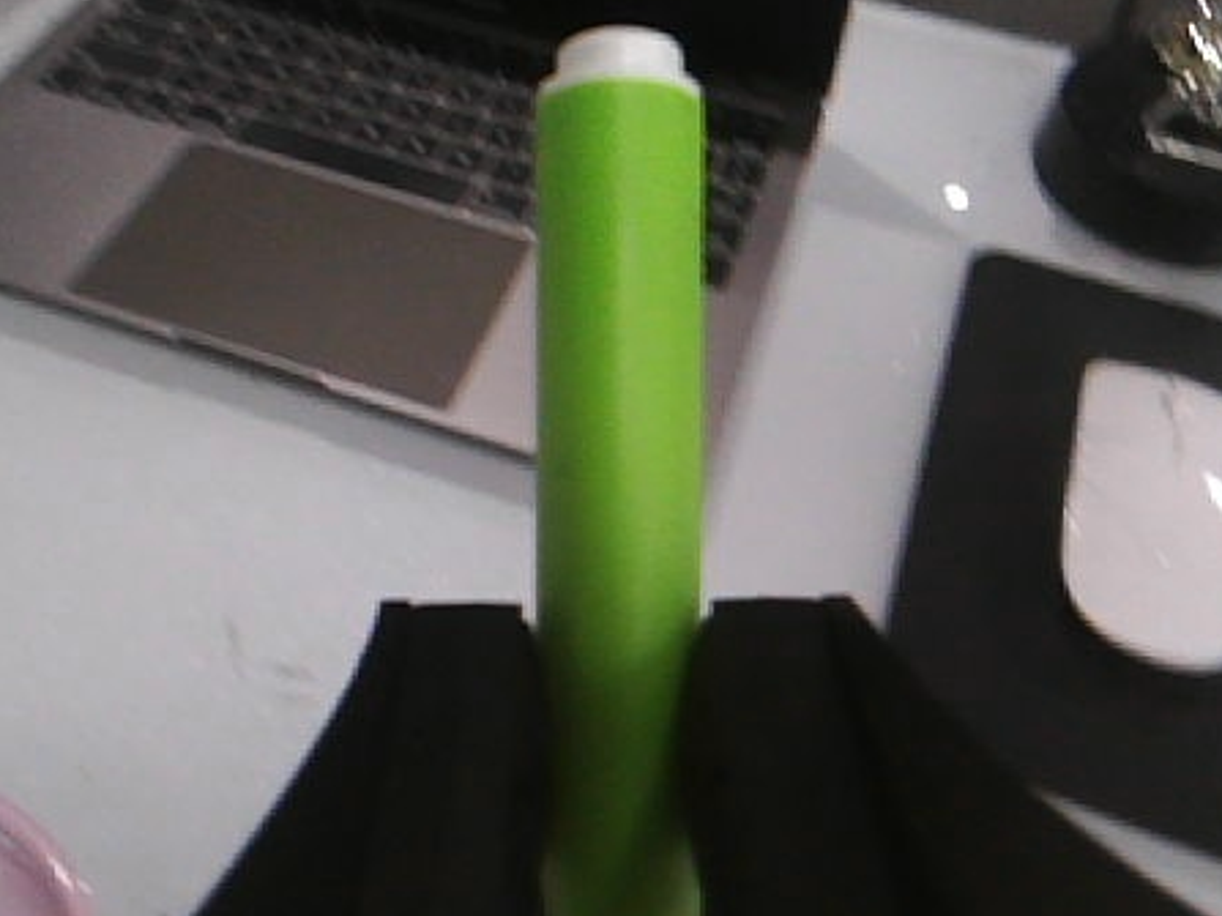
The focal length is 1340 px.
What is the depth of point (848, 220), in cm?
52.5
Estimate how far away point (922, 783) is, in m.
0.09
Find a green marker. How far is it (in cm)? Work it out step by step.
Pixel: (619, 105)
Endpoints: (539, 527), (701, 527)
Size in pixels = 701 - 539 = 162 px
Actual size ≈ 1.4 cm
Distance = focal length × actual size / size in pixels = 1340 × 1.4 / 162 = 11.6 cm
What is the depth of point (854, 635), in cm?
10.6
